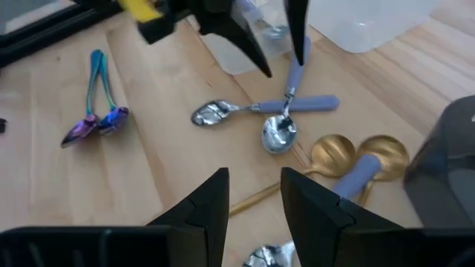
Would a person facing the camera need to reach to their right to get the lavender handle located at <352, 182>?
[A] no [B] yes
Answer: A
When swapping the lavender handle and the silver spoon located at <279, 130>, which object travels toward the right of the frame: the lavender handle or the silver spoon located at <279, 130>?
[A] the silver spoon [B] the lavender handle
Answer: A
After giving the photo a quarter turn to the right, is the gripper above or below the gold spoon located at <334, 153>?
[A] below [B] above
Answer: B
